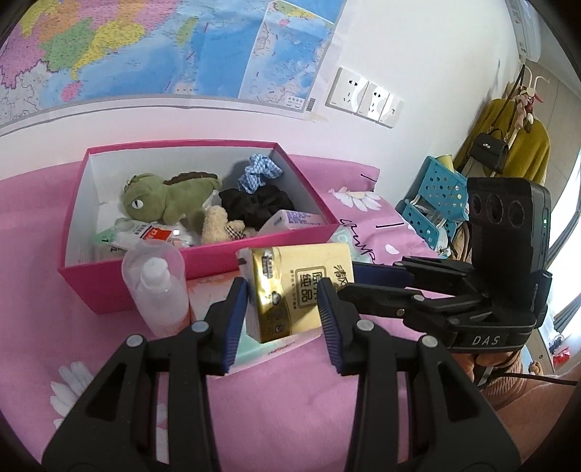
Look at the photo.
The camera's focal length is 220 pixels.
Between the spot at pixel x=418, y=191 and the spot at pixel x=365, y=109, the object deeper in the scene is the spot at pixel x=418, y=191.
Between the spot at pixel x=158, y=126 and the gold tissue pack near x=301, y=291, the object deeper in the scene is the spot at pixel x=158, y=126.
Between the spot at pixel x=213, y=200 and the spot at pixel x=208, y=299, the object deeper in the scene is the spot at pixel x=213, y=200.
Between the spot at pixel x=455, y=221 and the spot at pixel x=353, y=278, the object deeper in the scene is the spot at pixel x=455, y=221.
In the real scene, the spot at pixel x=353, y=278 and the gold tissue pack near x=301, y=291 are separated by 3.7cm, point to point.
